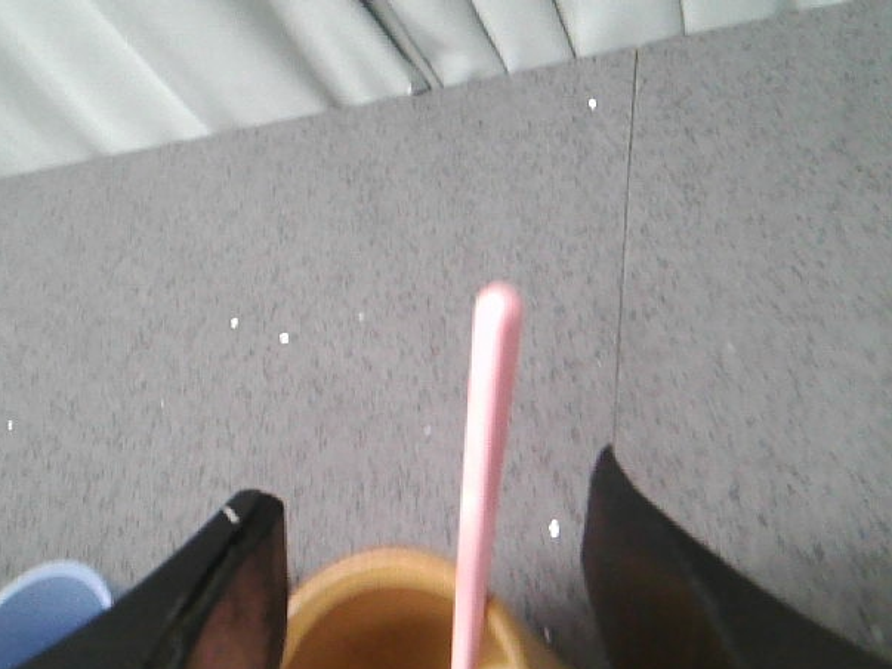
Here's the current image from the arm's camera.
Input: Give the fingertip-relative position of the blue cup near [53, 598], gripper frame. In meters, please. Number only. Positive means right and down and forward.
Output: (-0.148, +0.129, +0.139)
